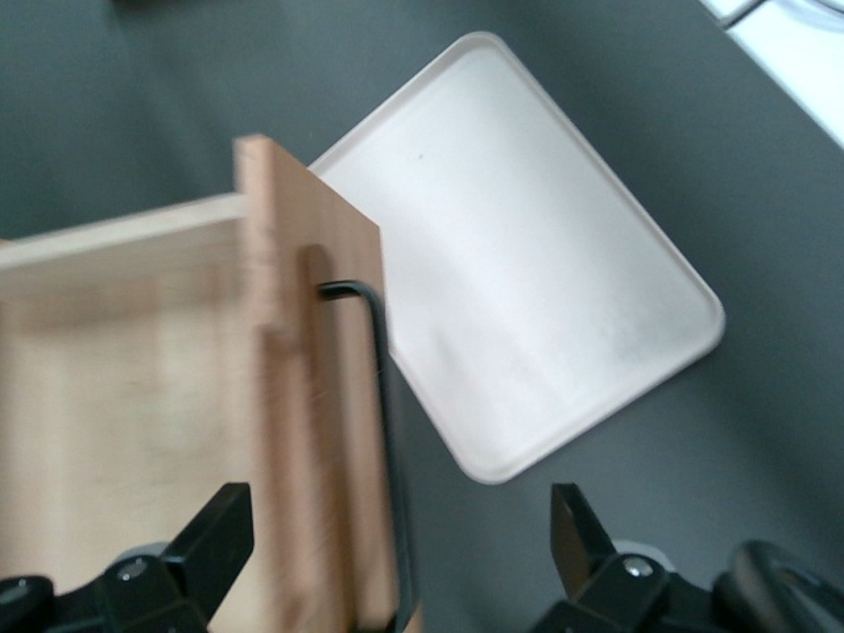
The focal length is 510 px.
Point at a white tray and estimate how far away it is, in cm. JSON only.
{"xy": [543, 300], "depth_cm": 49.1}
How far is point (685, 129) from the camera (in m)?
0.469
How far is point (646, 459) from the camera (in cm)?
45.1
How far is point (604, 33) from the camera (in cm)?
49.8
